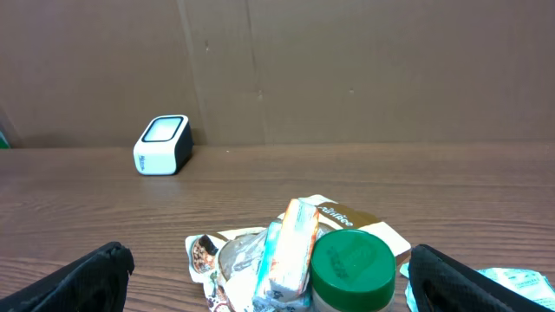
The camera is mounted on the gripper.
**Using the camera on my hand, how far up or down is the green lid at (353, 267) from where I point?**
down by 9.3 cm

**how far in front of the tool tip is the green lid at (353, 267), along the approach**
approximately 8.5 cm

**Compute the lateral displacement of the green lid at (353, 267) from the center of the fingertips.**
right by 5.8 cm

